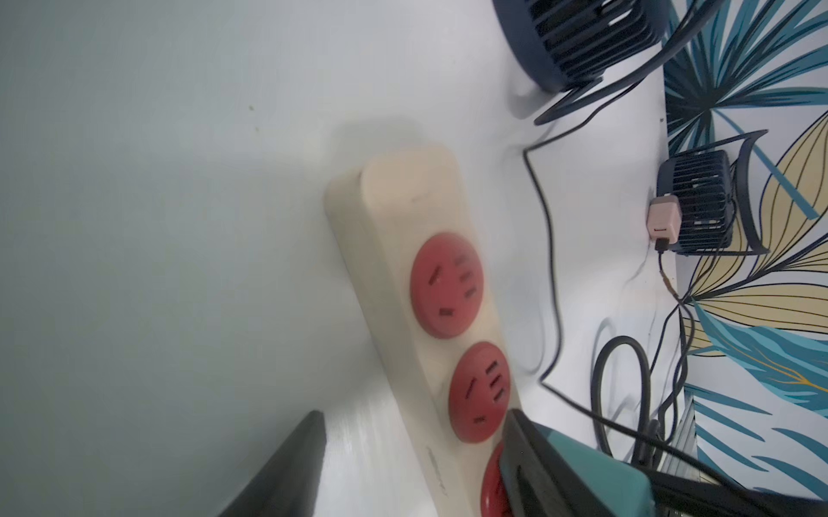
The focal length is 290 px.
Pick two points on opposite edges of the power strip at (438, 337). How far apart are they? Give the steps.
Actual size ≈ 5.2 cm
Endpoints: (379, 353), (498, 321)
Apparent size = √((498 − 379)² + (353 − 321)²) = 123 px
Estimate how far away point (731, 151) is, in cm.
44.6
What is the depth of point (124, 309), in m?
0.074
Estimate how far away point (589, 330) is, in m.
0.254
